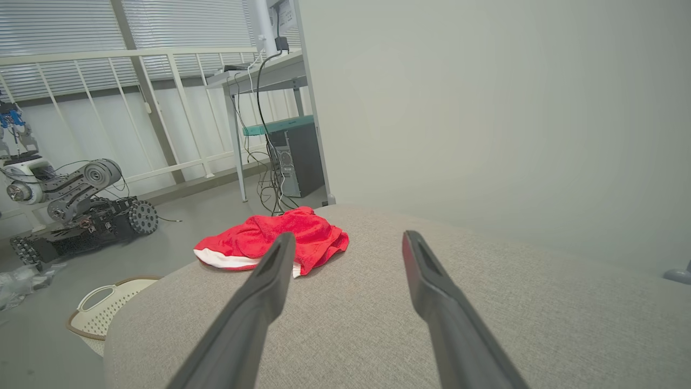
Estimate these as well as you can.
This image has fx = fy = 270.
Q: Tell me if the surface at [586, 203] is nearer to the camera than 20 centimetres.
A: no
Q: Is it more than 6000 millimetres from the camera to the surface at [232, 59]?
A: no
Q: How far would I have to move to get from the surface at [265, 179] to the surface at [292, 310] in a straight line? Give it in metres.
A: It's about 2.360 metres.
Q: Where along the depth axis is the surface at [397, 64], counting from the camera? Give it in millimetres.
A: Maybe 682 millimetres.
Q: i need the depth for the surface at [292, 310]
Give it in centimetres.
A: That's 30.1 centimetres.
